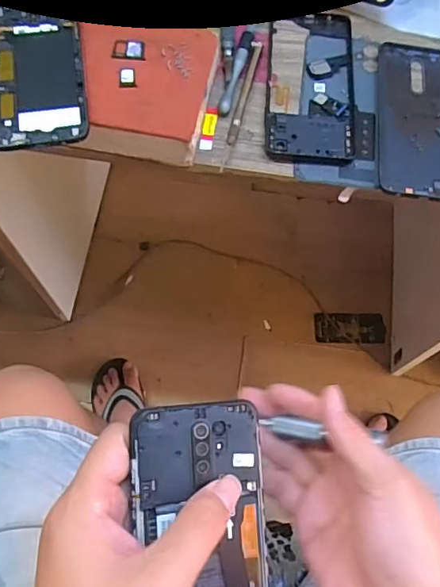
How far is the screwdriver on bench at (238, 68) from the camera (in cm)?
46.0
